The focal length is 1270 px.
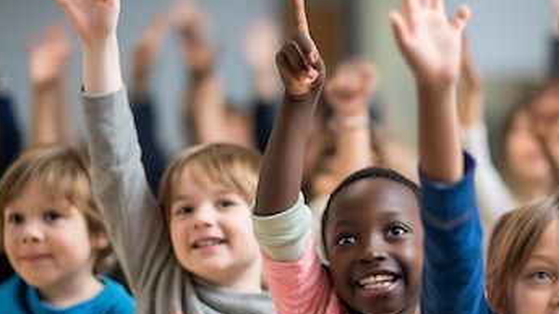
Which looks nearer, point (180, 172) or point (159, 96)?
point (180, 172)

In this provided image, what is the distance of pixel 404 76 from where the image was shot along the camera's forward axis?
763 centimetres

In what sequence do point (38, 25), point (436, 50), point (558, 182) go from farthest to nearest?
point (38, 25)
point (558, 182)
point (436, 50)

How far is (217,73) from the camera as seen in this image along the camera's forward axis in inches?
304

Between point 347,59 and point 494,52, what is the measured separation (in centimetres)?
92

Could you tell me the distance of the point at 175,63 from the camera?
25.6ft

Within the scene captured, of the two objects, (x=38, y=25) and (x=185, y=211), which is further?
(x=38, y=25)

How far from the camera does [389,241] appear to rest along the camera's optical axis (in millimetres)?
2052

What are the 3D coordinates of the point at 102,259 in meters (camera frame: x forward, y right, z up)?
(2.86, -0.39, -0.23)

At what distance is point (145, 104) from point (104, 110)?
9.72 feet

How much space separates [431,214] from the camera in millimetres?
1673

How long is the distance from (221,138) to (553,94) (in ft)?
4.76

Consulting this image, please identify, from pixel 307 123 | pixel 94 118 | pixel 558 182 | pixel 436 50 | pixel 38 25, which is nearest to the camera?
pixel 436 50

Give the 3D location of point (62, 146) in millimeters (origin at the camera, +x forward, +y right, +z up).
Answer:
(2803, -472, 22)

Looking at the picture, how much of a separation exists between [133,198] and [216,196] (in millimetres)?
157

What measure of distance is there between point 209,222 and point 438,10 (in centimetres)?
84

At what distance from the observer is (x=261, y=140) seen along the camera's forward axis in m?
5.19

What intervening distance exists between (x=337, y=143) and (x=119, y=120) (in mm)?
1263

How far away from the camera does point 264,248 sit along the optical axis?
80.9 inches

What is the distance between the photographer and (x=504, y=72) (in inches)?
292

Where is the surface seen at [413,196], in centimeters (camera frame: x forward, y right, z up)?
(211, 22, -7)

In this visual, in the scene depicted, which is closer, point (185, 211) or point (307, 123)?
point (307, 123)

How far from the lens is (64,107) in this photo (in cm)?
534
